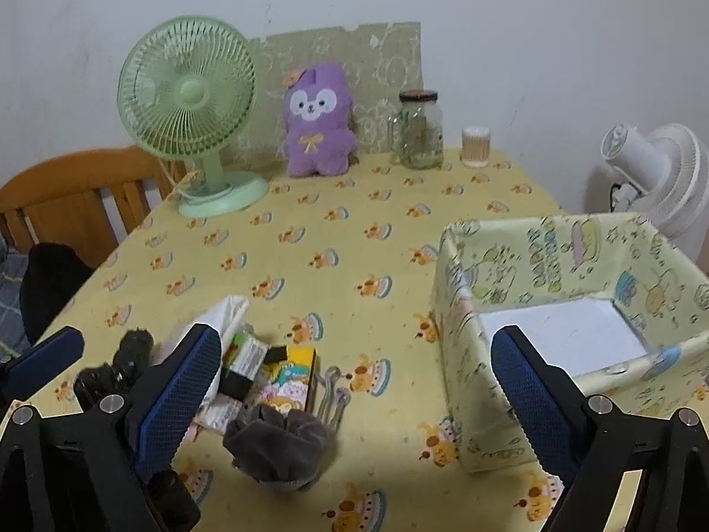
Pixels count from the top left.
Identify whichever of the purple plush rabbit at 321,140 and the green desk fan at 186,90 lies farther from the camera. purple plush rabbit
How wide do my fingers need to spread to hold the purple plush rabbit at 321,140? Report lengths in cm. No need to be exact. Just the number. 12
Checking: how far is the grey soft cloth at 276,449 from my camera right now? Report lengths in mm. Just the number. 162
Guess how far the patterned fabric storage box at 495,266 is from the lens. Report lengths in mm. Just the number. 267
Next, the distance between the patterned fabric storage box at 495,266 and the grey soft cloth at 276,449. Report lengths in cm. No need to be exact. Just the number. 21
